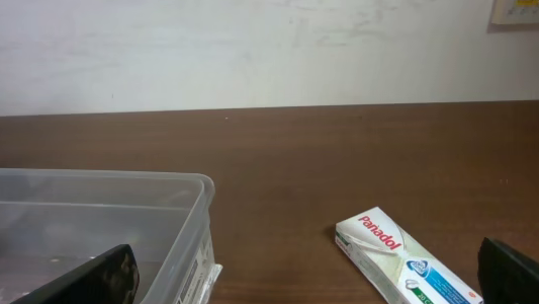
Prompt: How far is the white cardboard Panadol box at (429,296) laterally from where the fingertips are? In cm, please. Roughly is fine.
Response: Right by 10 cm.

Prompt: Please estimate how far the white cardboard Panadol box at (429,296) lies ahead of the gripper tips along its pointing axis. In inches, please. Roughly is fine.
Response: 4 in.

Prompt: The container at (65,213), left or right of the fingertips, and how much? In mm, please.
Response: Left by 204 mm.

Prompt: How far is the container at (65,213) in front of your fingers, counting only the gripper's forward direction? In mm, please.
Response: 163 mm.

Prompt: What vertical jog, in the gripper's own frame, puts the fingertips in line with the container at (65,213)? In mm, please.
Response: Down by 106 mm.

